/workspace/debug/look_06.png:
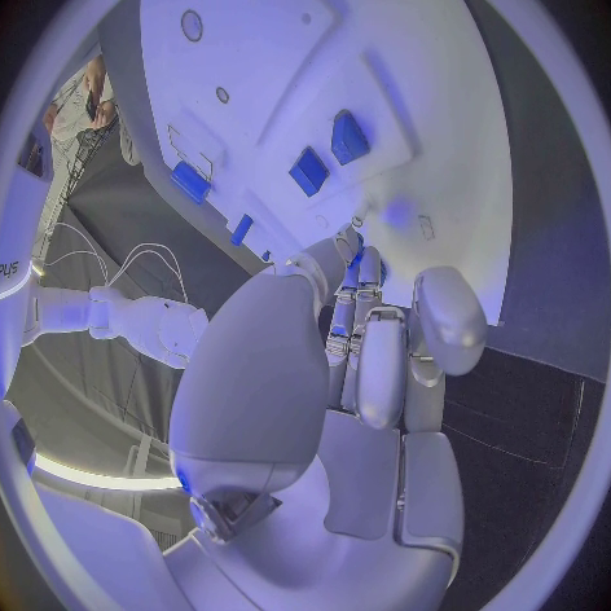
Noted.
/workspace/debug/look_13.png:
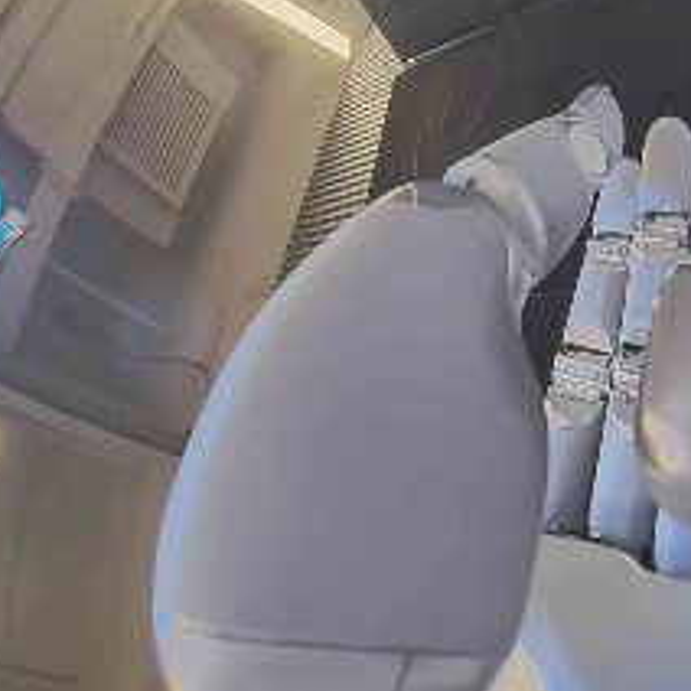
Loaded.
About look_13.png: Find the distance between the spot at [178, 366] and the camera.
around 164 cm
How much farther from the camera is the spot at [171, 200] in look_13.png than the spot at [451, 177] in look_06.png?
164 cm
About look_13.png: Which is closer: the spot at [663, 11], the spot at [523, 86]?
the spot at [663, 11]
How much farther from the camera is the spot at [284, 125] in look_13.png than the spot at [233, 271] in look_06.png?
85 cm
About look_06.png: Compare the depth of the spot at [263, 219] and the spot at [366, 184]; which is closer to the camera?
the spot at [366, 184]
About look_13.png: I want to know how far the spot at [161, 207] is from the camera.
around 170 cm
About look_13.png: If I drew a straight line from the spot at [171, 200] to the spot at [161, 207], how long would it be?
around 4 cm
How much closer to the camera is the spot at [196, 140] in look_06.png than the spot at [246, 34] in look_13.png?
173 cm
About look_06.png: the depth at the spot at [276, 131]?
around 11 cm
